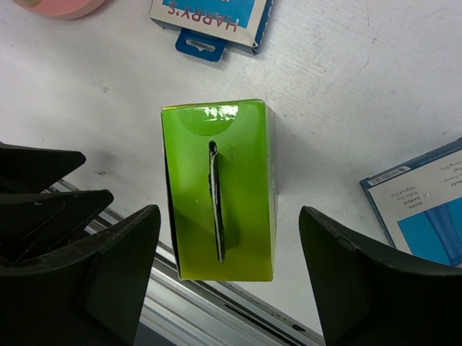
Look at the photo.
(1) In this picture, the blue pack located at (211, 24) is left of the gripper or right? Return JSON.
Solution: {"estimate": "left"}
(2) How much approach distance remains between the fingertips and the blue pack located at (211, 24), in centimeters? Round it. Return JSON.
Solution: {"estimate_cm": 20}
